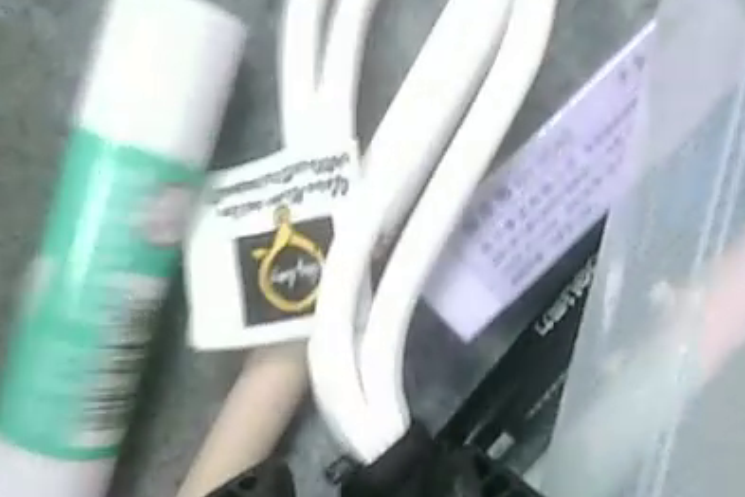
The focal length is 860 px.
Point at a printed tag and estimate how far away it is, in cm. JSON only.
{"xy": [260, 241], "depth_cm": 12.5}
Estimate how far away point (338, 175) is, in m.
0.123
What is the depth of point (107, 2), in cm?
13.6
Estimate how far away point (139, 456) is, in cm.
14.6
